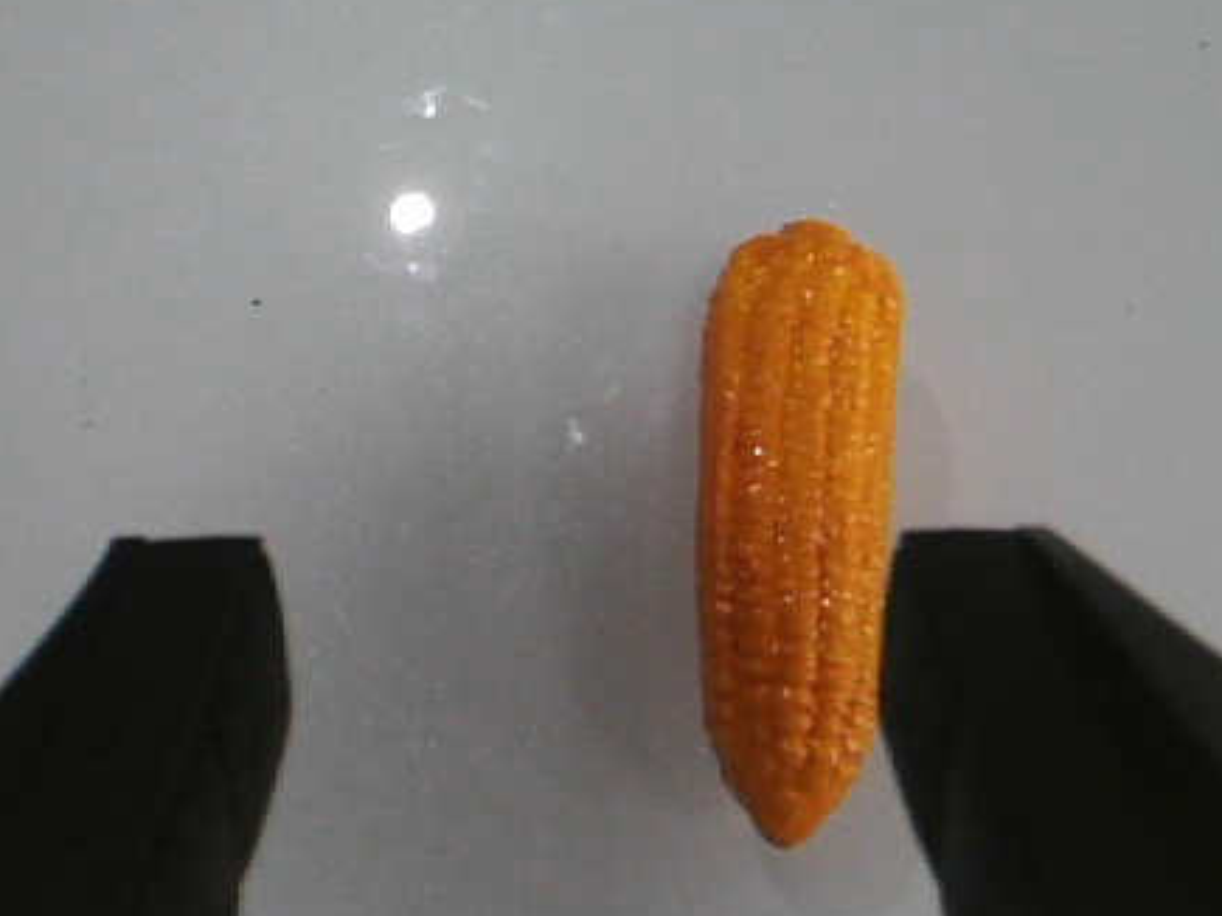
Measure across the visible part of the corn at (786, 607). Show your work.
True size: about 13.6 cm
Opposite edges: (773, 844), (809, 224)
Size in the image = sqrt((809 - 773)^2 + (844 - 224)^2) = 621 px
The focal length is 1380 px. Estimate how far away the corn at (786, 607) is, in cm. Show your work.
Distance from the camera = focal length * true size / size in the image = 1380 * 13.6 / 621 = 30.2 cm
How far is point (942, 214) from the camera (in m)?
0.372
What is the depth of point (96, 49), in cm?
43.5
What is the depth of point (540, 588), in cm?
33.9
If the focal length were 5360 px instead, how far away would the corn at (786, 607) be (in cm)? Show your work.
Distance from the camera = focal length * true size / size in the image = 5360 * 13.6 / 621 = 117.4 cm
